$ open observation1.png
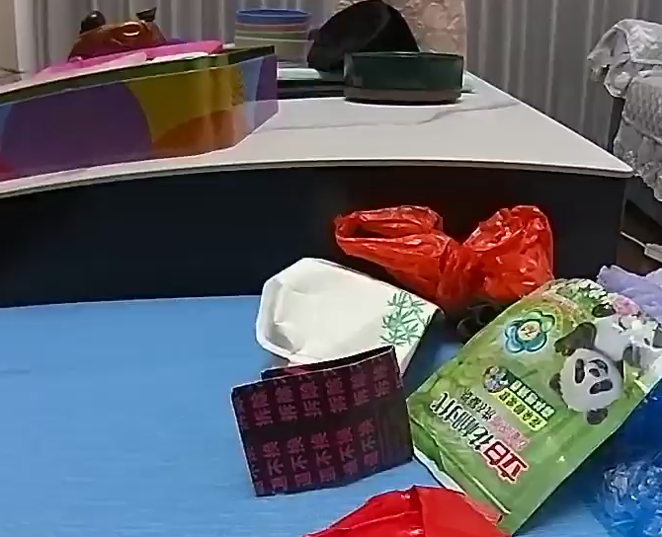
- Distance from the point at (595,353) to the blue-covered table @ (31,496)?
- approximately 27.6 centimeters
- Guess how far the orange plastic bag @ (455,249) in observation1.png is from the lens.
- approximately 36.2 centimeters
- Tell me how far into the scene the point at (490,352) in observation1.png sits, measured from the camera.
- approximately 28.4 centimeters
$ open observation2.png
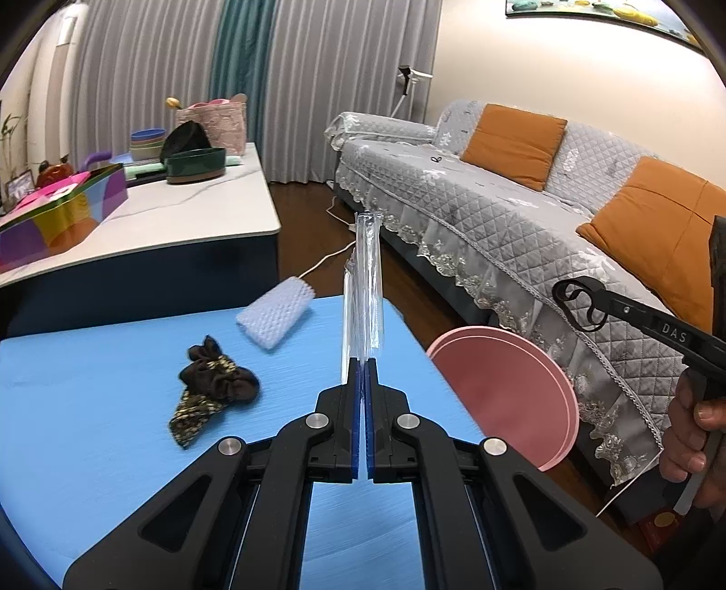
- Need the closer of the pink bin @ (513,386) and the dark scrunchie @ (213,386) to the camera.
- the dark scrunchie
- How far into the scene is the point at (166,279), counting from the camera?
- approximately 26.3 centimeters
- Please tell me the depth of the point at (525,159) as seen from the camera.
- approximately 99.1 centimeters
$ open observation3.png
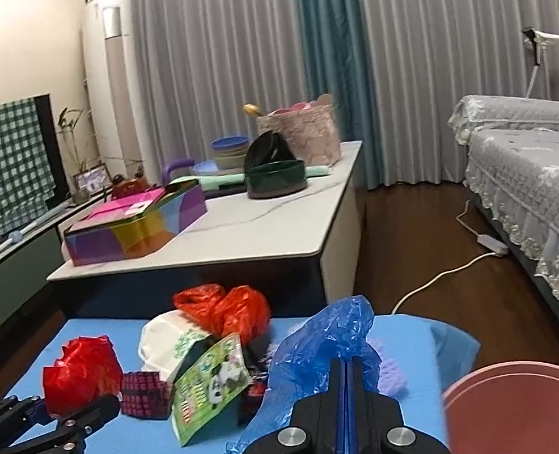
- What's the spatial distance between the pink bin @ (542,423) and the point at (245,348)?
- approximately 40.7 centimeters
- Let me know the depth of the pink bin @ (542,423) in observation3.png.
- approximately 30.5 centimeters
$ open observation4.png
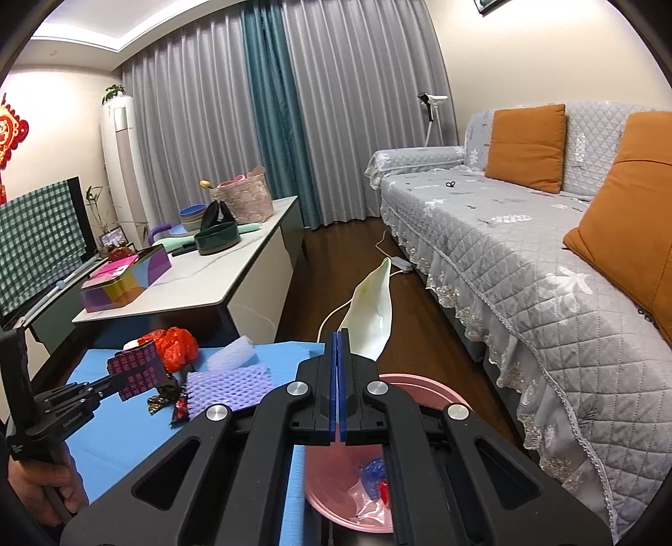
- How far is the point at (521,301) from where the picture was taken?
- approximately 35.8 centimeters
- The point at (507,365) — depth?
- approximately 39.8 centimeters
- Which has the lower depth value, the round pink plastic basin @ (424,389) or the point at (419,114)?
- the round pink plastic basin @ (424,389)
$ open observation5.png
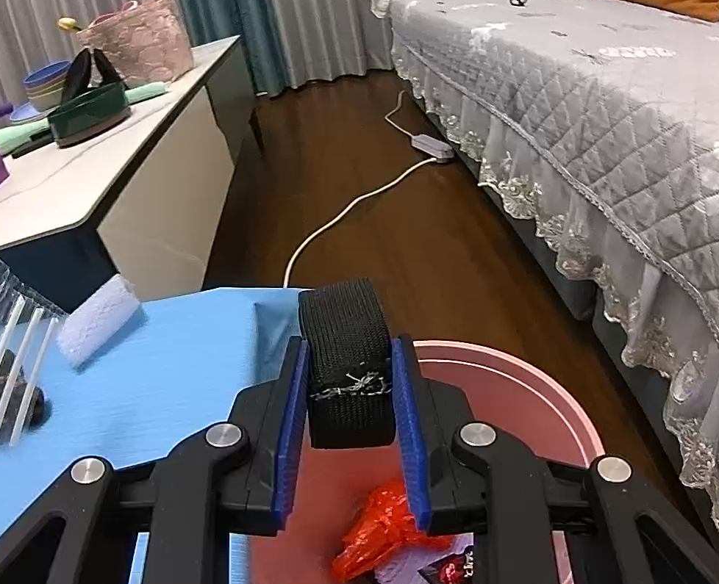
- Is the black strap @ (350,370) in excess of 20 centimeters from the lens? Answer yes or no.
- no
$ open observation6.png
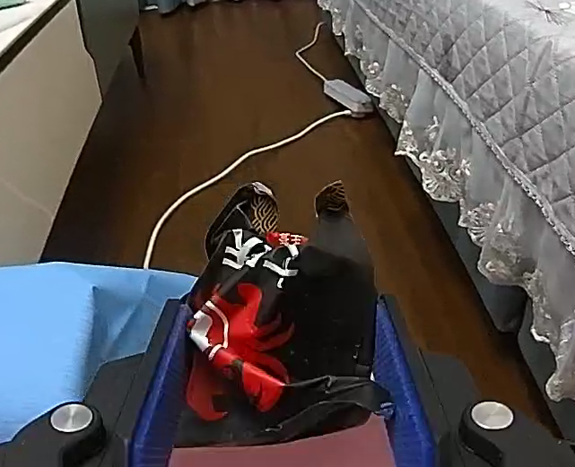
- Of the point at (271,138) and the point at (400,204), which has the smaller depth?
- the point at (400,204)
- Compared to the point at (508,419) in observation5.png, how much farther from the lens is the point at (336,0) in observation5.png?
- approximately 141.4 centimeters
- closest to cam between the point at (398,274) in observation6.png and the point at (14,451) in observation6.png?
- the point at (14,451) in observation6.png
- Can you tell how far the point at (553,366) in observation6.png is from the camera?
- approximately 49.9 centimeters
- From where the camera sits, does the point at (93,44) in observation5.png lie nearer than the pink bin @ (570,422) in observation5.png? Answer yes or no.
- no
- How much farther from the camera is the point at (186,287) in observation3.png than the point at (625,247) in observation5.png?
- 9.3 centimeters
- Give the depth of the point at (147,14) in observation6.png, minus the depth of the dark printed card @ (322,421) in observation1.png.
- 175.7 centimeters
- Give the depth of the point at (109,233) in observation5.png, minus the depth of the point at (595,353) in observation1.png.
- 14.3 centimeters
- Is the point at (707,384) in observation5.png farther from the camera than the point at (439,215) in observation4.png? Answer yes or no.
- no
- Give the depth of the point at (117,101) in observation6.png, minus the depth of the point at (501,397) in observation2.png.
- 92.5 centimeters
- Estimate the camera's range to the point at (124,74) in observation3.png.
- approximately 196.5 centimeters
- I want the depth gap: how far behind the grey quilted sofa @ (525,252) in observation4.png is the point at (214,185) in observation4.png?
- approximately 166.3 centimeters
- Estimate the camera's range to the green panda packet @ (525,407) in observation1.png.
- approximately 25.6 centimeters
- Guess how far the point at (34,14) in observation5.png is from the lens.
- approximately 148.4 centimeters
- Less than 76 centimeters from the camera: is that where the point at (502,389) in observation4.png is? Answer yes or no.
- yes
